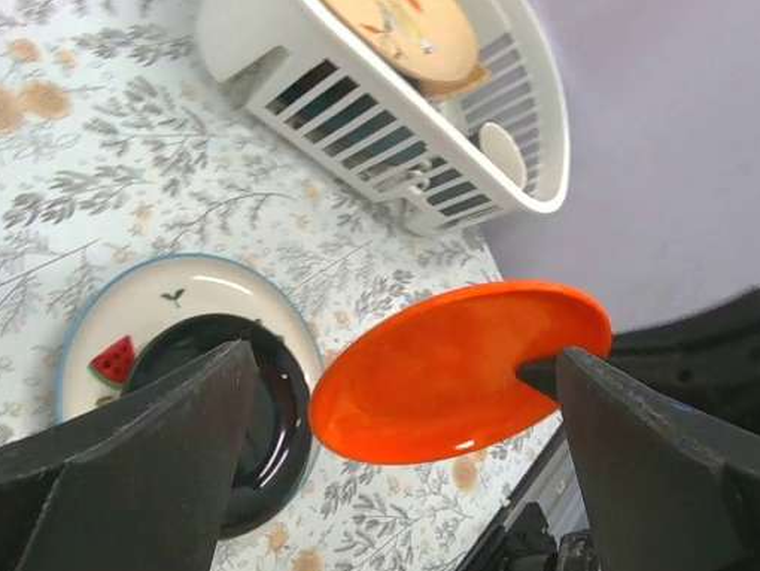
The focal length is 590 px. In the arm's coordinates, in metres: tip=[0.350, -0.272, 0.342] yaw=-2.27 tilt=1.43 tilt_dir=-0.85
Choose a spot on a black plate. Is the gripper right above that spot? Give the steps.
Black plate: at (273, 461)
Spot straight below the gripper: (22, 488)
Offset right in the picture ≈ 0.145 m
Offset up in the picture ≈ 0.033 m
Picture right, in the arm's axes = (cos(yaw), sin(yaw)) = (cos(-2.27), sin(-2.27)) = (-0.644, -0.765)
Picture up, in the arm's axes = (-sin(yaw), cos(yaw)) = (0.765, -0.644)
Move = offset right × picture right + offset up × picture up = 0.145 × (-0.644, -0.765) + 0.033 × (0.765, -0.644) = (-0.068, -0.132) m
Goal = tip + move = (0.350, -0.272) + (-0.068, -0.132) = (0.282, -0.404) m
Length of the move = √((-0.068)² + (-0.132)²) = 0.148 m
Lined up (within 0.02 m)? 0.148 ≥ 0.02, so no
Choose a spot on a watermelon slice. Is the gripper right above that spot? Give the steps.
Watermelon slice: at (114, 364)
Spot straight below the gripper: (22, 488)
Offset right in the picture ≈ 0.026 m
Offset up in the picture ≈ 0.079 m
Picture right, in the arm's axes = (cos(yaw), sin(yaw)) = (cos(-2.27), sin(-2.27)) = (-0.644, -0.765)
Picture up, in the arm's axes = (-sin(yaw), cos(yaw)) = (0.765, -0.644)
Move = offset right × picture right + offset up × picture up = 0.026 × (-0.644, -0.765) + 0.079 × (0.765, -0.644) = (0.044, -0.071) m
Goal = tip + move = (0.350, -0.272) + (0.044, -0.071) = (0.394, -0.343) m
Length of the move = √(0.044² + (-0.071)²) = 0.084 m
Lined up (within 0.02 m)? 0.084 ≥ 0.02, so no
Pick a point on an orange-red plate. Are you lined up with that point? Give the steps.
Orange-red plate: at (425, 388)
Spot straight below the gripper: (22, 488)
Offset right in the picture ≈ 0.119 m
Offset up in the picture ≈ 0.044 m
Picture right, in the arm's axes = (cos(yaw), sin(yaw)) = (cos(-2.27), sin(-2.27)) = (-0.644, -0.765)
Picture up, in the arm's axes = (-sin(yaw), cos(yaw)) = (0.765, -0.644)
Move = offset right × picture right + offset up × picture up = 0.119 × (-0.644, -0.765) + 0.044 × (0.765, -0.644) = (-0.043, -0.119) m
Goal = tip + move = (0.350, -0.272) + (-0.043, -0.119) = (0.307, -0.391) m
Length of the move = √((-0.043)² + (-0.119)²) = 0.127 m
Lined up (within 0.02 m)? 0.127 ≥ 0.02, so no
